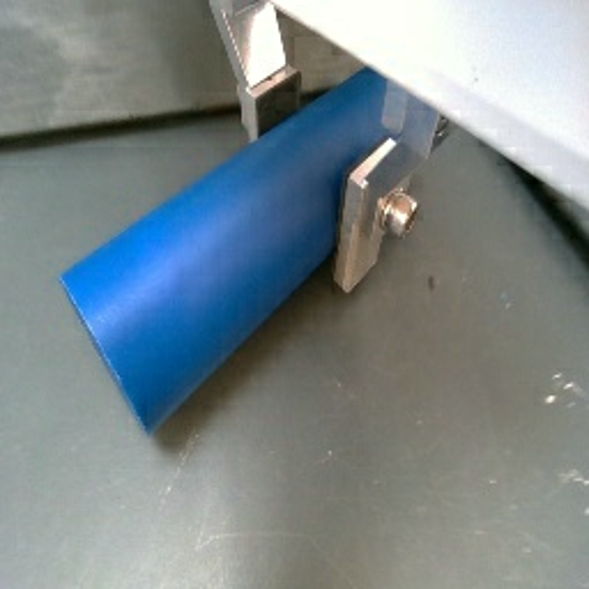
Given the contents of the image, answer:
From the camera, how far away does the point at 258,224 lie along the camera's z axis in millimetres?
113

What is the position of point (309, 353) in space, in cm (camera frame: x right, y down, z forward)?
(0.8, 1.5, 13.2)

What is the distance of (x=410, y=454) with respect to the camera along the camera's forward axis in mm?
116

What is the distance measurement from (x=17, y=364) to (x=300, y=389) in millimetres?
99

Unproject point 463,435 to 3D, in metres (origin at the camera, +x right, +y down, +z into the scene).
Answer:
(0.059, 0.035, 0.119)

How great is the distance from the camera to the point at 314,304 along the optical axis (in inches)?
5.60

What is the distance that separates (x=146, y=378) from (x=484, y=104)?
9.0 cm

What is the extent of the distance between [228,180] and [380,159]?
0.05 metres

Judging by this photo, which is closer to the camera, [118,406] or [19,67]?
[118,406]

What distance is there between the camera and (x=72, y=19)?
0.17 metres

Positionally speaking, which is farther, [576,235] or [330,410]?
[576,235]

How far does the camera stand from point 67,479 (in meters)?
0.11

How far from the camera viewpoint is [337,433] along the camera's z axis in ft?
0.39

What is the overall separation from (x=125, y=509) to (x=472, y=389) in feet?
0.39

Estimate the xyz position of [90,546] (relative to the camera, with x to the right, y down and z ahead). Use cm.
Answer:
(-5.5, 5.2, 9.9)

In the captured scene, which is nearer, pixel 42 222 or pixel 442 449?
pixel 442 449

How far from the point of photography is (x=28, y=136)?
179 mm

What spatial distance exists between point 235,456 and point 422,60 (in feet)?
0.31

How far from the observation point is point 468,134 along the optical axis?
0.20 meters

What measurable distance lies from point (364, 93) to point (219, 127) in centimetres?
8.4

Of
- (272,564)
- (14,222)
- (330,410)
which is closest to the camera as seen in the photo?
(272,564)

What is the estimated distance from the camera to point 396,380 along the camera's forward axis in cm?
12.8

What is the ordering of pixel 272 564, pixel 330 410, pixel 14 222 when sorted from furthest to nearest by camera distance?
pixel 14 222 > pixel 330 410 > pixel 272 564
